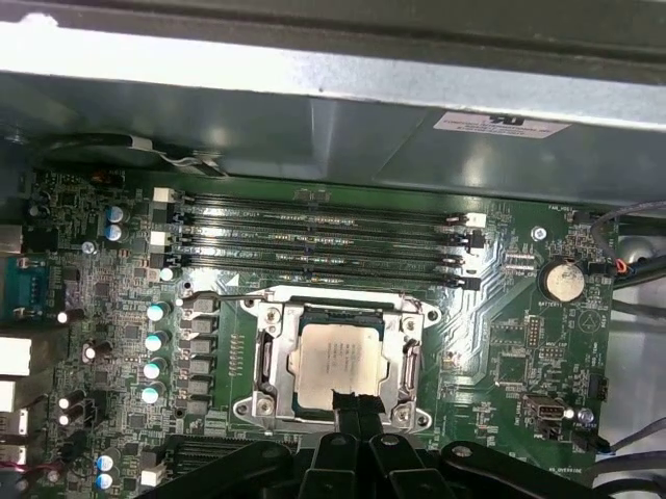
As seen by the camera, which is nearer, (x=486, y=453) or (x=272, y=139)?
(x=486, y=453)

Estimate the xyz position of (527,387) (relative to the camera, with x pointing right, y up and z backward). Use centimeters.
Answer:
(10.5, -7.1, -21.9)

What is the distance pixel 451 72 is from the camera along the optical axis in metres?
0.06

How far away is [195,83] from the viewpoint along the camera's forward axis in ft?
0.20

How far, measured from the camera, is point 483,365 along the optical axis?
0.22 m

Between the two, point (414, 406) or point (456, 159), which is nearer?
point (456, 159)

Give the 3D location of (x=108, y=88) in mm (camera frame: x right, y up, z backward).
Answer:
(-60, 45, -111)

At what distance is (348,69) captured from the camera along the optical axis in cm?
6.1

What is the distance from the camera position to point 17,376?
0.19 m

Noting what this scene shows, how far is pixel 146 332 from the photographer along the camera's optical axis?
212 millimetres

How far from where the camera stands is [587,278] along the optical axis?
0.716ft

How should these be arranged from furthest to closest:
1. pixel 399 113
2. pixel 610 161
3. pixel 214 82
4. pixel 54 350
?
pixel 54 350 → pixel 610 161 → pixel 399 113 → pixel 214 82

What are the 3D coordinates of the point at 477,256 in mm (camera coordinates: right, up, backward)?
(70, 0, -199)

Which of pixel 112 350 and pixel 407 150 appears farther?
pixel 112 350

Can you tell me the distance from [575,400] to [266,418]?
16.6cm

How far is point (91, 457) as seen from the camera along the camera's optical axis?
0.21m

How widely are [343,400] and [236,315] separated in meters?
0.08

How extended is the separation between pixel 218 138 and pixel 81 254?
11.0 centimetres

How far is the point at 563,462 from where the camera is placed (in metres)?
0.22

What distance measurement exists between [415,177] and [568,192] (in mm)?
70

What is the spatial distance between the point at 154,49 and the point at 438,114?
65mm

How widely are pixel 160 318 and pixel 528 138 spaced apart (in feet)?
0.58

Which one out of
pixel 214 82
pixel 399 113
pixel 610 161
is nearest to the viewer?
pixel 214 82
